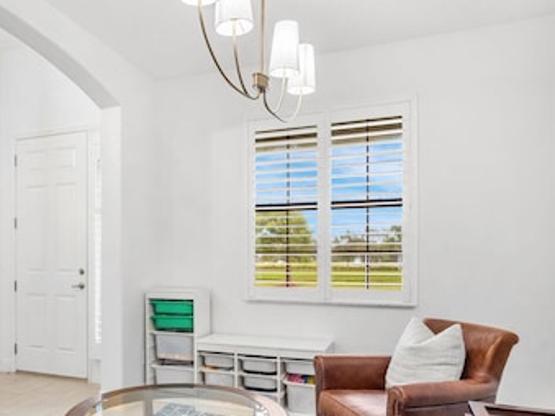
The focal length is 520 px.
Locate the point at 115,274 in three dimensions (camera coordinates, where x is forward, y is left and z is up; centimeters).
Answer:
(385, 126, -51)

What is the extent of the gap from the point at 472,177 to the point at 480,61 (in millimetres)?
783

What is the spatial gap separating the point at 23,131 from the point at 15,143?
6.2 inches

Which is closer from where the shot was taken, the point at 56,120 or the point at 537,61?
the point at 537,61

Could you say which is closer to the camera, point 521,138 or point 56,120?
point 521,138

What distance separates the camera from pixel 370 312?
3.88 meters

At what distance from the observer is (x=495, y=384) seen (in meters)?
2.71

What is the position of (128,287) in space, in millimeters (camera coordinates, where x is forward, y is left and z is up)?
(3891, 1171, -623)

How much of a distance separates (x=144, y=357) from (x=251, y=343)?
939 mm

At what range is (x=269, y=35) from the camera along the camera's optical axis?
3766 millimetres

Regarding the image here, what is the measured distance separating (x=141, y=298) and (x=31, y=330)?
1.57m

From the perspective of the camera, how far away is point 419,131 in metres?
3.94

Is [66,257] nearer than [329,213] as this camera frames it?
No

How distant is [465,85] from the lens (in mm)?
3890

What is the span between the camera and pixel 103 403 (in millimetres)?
2412

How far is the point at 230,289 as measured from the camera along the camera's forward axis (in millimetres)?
4191

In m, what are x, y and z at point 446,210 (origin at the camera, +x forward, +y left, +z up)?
(3.84, -1.14, -0.04)

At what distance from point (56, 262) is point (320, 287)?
2.59m

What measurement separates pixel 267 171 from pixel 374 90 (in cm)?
96

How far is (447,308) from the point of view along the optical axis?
3771mm

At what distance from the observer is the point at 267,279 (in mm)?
4098
